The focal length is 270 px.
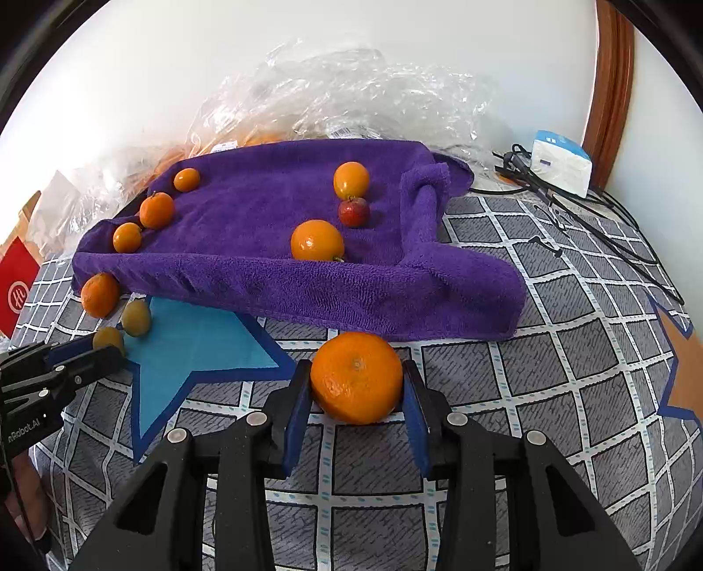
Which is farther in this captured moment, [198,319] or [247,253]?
[247,253]

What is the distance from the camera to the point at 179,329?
14.8 centimetres

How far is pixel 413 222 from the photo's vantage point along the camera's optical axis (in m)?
0.162

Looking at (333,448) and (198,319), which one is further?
(198,319)

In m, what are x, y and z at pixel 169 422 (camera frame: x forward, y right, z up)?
(0.108, -0.099, -0.065)

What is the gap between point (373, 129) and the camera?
280mm

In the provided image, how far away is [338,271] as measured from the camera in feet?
0.394

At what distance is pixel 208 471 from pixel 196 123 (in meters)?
0.456

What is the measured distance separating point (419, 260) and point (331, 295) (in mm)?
44

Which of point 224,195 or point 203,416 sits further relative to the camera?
point 224,195

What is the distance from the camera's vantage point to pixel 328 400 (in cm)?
10.0

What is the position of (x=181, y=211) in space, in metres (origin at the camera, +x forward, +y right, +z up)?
(0.242, -0.193, 0.097)

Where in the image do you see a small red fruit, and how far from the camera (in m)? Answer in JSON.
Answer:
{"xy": [354, 212], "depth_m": 0.183}

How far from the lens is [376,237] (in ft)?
0.606

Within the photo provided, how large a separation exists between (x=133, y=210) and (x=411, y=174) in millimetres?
308

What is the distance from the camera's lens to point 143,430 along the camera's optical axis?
0.335 ft

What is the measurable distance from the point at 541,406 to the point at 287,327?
0.141 m

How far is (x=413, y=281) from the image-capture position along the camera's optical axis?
0.117 meters
